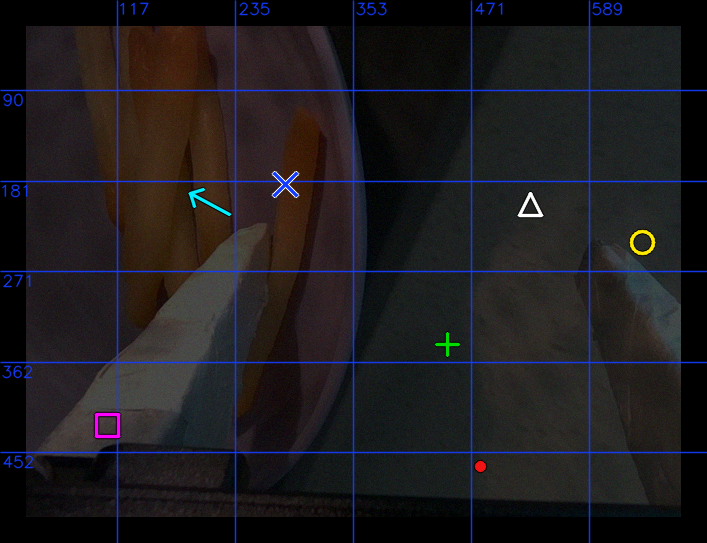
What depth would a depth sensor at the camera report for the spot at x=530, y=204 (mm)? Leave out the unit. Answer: 144
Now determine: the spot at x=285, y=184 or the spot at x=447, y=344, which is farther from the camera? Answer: spot at x=447, y=344
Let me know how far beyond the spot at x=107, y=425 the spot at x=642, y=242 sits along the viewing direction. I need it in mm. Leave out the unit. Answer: 65
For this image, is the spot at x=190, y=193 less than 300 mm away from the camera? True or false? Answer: true
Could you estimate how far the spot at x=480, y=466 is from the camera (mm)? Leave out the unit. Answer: 178
